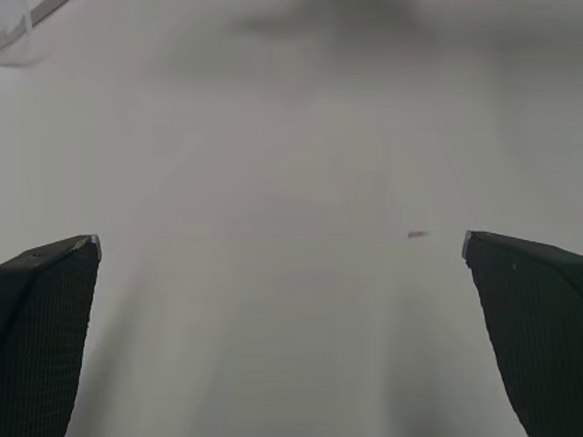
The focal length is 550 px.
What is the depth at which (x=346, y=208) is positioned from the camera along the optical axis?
0.613 ft

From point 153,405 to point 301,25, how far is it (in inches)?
8.49

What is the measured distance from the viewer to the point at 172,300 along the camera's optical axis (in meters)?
0.159

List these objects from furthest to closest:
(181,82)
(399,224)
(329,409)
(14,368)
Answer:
(181,82)
(399,224)
(329,409)
(14,368)

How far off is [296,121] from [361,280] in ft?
0.279

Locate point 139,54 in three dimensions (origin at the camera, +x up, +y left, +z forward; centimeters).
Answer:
(8.3, 7.6, 27.0)

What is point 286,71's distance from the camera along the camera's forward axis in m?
0.253

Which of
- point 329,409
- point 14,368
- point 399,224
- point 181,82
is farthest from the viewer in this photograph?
point 181,82

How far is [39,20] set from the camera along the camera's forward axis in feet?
0.993

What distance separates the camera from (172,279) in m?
0.165

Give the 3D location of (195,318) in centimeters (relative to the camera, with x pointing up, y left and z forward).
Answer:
(-2.9, 2.7, 15.5)

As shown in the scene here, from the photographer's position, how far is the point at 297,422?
0.439 ft

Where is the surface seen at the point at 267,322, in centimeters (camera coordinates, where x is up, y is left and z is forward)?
(-2.9, 0.7, 15.4)

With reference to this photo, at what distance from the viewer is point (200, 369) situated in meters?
0.143

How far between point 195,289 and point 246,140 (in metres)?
0.075

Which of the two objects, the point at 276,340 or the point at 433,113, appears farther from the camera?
the point at 433,113

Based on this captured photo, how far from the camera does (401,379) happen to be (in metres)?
0.142

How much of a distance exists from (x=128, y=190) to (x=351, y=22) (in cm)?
15.9

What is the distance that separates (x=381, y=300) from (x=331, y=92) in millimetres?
112

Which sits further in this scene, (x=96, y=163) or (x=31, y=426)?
(x=96, y=163)

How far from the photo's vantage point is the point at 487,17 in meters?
0.288

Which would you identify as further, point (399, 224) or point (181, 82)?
point (181, 82)

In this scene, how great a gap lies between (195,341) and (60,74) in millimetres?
174
